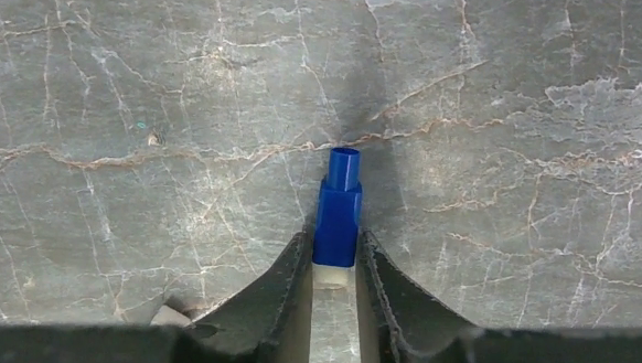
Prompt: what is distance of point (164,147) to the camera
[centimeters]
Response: I'd say 14.7 cm.

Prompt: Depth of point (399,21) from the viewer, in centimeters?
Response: Approximately 13.2 cm.

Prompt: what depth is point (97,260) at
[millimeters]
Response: It's 160 mm away.

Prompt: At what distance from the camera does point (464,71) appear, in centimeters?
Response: Maybe 13.5 cm.

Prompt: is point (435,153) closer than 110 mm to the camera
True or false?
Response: false

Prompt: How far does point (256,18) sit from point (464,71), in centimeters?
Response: They're about 6.1 cm apart.

